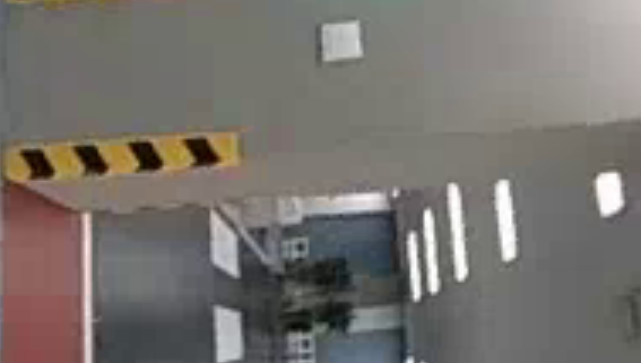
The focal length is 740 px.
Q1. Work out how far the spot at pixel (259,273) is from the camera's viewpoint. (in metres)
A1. Around 10.486 metres

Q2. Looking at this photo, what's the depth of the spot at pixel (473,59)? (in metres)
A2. Around 2.412 metres

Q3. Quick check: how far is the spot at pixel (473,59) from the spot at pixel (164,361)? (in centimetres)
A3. Around 311.0 centimetres

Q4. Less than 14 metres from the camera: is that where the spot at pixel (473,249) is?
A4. Yes

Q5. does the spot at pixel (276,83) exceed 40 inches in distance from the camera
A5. Yes

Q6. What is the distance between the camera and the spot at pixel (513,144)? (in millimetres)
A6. Around 2515 millimetres

